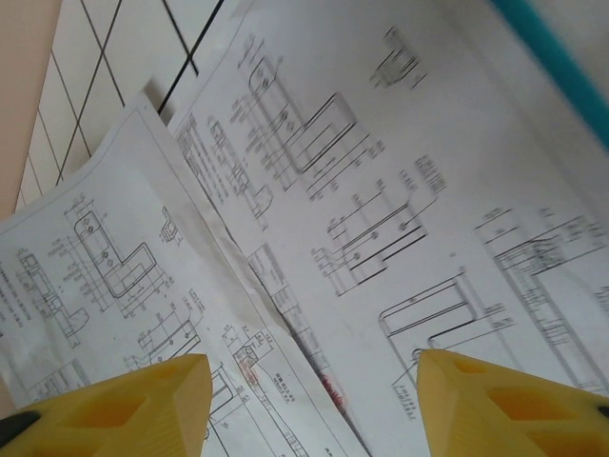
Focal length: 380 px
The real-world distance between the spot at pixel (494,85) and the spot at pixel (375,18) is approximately 5.9 cm.
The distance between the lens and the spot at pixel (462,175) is 14.3 cm.
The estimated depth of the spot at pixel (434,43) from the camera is 14.2 cm.
